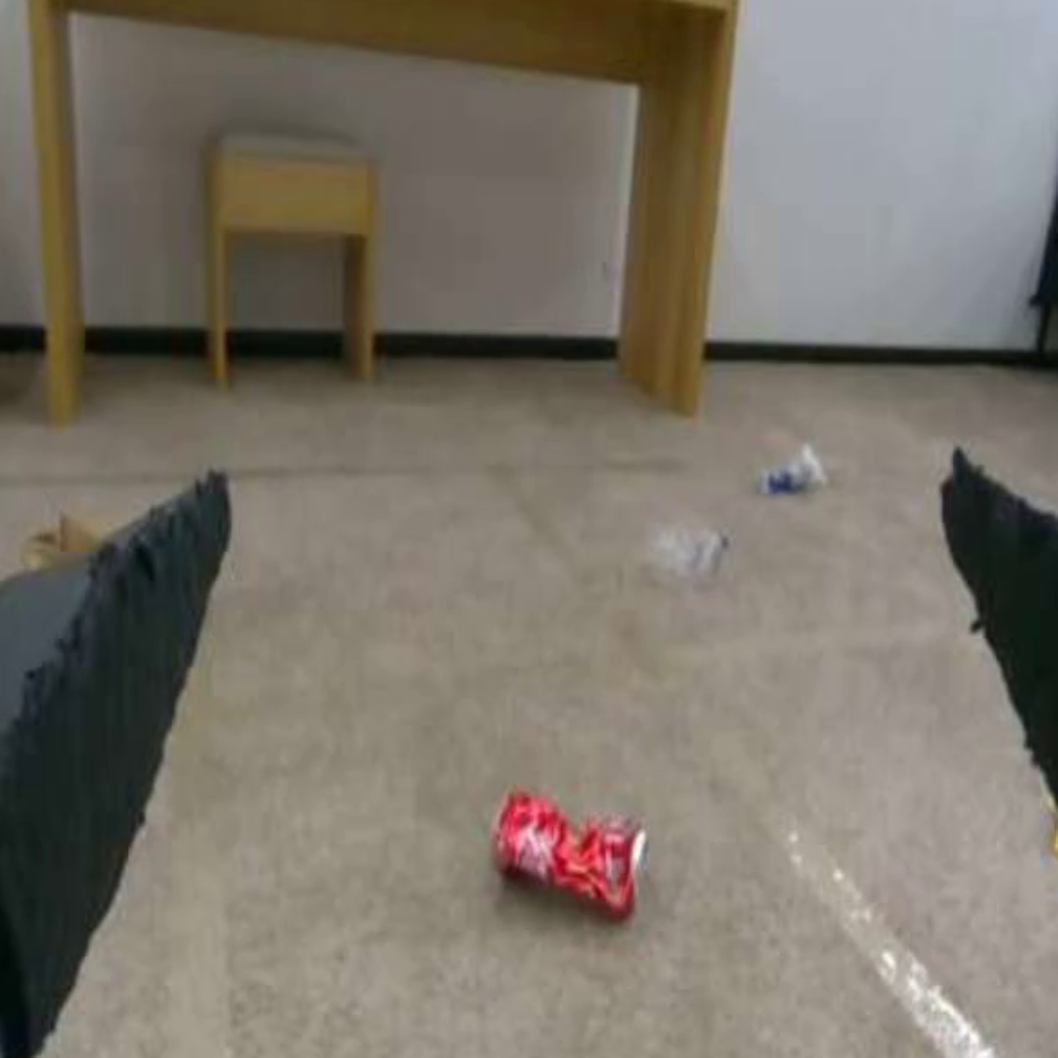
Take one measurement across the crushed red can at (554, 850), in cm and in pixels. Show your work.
Actual size ≈ 12.6 cm
Edge pixels: (492, 832), (638, 874)
Size in pixels = √((638 - 492)² + (874 - 832)²) = 152 px
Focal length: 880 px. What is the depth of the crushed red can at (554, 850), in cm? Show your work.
Distance from the camera = focal length · actual size / size in pixels = 880 · 12.6 / 152 = 72.9 cm
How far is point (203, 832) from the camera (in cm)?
79.0
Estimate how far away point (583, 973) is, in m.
0.700
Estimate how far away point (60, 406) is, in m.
1.638
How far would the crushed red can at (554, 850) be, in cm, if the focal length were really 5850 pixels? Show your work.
Distance from the camera = focal length · actual size / size in pixels = 5850 · 12.6 / 152 = 484.9 cm
